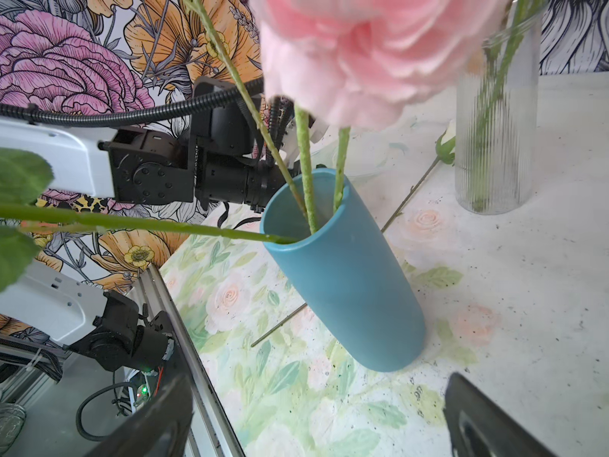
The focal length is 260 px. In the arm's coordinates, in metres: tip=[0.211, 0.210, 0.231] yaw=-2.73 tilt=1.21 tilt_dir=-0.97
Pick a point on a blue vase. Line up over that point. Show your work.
Blue vase: pixel (347, 284)
Where the gripper would land: (418, 438)
Offset right in the image ≈ -0.002 m
Offset up in the image ≈ 0.071 m
Image right, in the arm's axes = (cos(yaw), sin(yaw)) = (cos(-2.73), sin(-2.73)) = (-0.916, -0.400)
Image up, in the arm's axes = (-sin(yaw), cos(yaw)) = (0.400, -0.916)
Move = offset right × image right + offset up × image up = -0.002 × (-0.916, -0.400) + 0.071 × (0.400, -0.916) = (0.030, -0.064) m
New position = tip + move = (0.211, 0.210) + (0.030, -0.064) = (0.241, 0.146) m
Length of the move = √(0.030² + (-0.064)²) = 0.071 m
Lined up before moving (within 0.02 m)? 0.071 ≥ 0.02, so no
